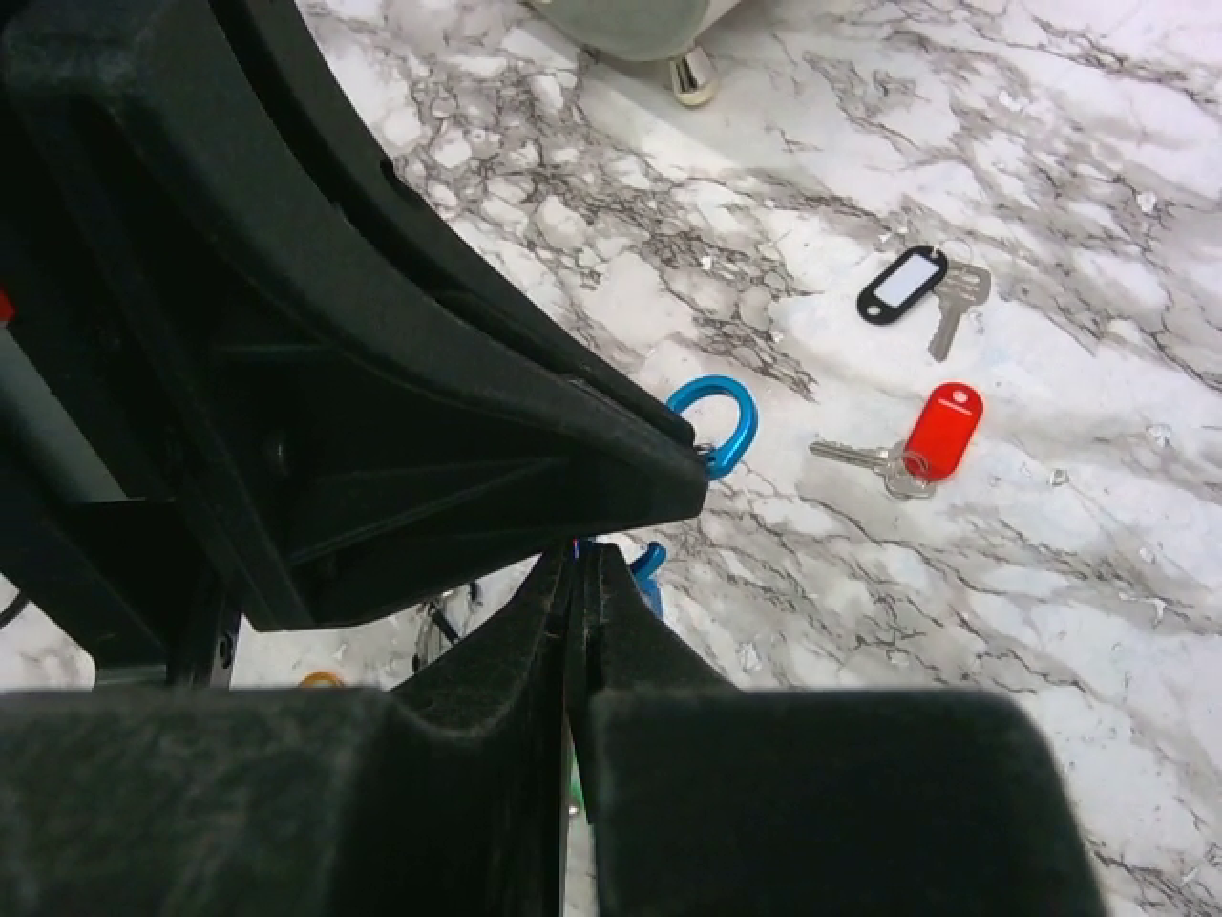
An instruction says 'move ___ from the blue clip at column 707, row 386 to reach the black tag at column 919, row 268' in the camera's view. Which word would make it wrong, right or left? Left.
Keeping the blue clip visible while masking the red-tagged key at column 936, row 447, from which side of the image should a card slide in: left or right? Right.
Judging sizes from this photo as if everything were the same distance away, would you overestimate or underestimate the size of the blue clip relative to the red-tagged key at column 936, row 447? Overestimate.
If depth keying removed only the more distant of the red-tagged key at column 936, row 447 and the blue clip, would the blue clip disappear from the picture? No.
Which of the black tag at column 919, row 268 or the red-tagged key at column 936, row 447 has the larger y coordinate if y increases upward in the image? The black tag.
